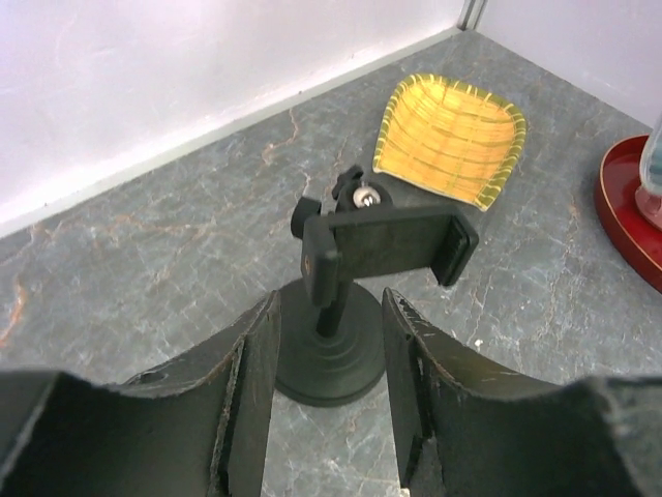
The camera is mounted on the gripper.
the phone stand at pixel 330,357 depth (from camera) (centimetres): 31.3
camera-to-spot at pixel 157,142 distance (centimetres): 44.7
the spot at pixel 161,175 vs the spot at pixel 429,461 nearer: spot at pixel 429,461
